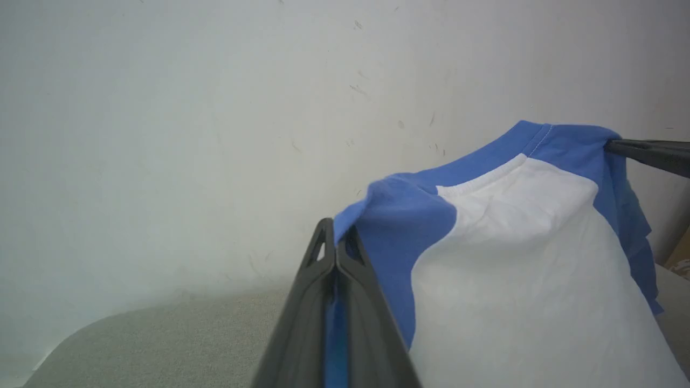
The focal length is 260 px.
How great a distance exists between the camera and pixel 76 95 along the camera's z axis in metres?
0.380

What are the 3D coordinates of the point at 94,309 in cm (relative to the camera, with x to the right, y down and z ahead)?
(-54.3, 22.5, 54.8)

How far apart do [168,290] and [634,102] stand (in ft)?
3.720

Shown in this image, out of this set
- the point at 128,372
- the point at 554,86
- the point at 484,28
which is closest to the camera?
the point at 128,372

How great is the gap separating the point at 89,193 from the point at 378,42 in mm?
557

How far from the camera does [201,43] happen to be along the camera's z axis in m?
0.383

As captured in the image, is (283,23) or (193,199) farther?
(193,199)

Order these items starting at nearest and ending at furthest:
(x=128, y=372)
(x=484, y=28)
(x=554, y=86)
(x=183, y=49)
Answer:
(x=128, y=372), (x=183, y=49), (x=484, y=28), (x=554, y=86)

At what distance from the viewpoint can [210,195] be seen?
489 mm

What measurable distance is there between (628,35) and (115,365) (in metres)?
1.063

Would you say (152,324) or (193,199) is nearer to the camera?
(152,324)

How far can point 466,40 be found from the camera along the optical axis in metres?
0.449

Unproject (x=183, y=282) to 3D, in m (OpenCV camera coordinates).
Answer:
(-0.346, 0.163, 0.559)

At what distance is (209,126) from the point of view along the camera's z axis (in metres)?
0.437

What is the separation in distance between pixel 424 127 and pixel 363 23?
0.208 meters

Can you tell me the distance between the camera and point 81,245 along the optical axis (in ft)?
1.583

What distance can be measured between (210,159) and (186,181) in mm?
61

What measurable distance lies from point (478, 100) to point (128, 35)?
0.584 metres

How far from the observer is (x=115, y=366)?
0.324 m

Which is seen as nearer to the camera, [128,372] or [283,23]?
[128,372]

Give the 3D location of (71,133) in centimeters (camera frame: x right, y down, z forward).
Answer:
(-43.7, -11.7, 40.1)

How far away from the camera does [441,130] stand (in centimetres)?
51.6

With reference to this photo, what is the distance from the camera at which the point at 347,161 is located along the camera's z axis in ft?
1.667
